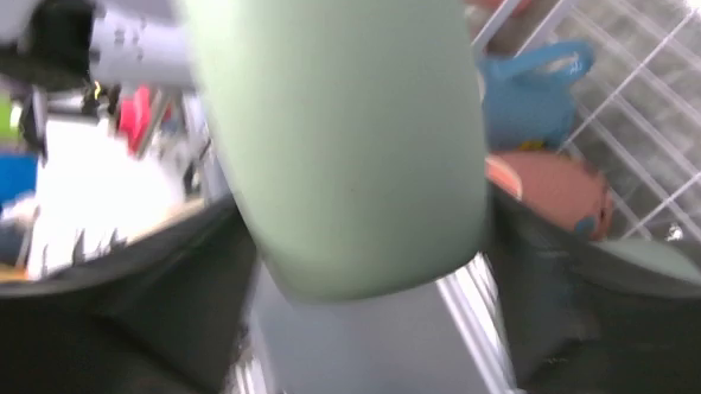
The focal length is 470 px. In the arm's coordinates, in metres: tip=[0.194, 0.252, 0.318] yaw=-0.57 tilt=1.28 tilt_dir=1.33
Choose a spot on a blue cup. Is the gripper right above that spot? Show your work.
Blue cup: pixel (528, 105)
Where the gripper would land: (688, 225)
Gap right in the picture ≈ -0.062 m
Gap up in the picture ≈ 0.086 m
Picture right, in the arm's axes = (cos(yaw), sin(yaw)) = (cos(-0.57), sin(-0.57)) = (0.842, -0.540)
Picture up, in the arm's axes = (-sin(yaw), cos(yaw)) = (0.540, 0.842)
Move = gap right × picture right + gap up × picture up = -0.062 × (0.842, -0.540) + 0.086 × (0.540, 0.842) = (-0.006, 0.106) m
Goal = tip + move = (0.194, 0.252) + (-0.006, 0.106) = (0.188, 0.358) m
Distance to move = √((-0.006)² + 0.106²) = 0.106 m
Lined up (within 0.02 m)? 0.106 ≥ 0.02, so no
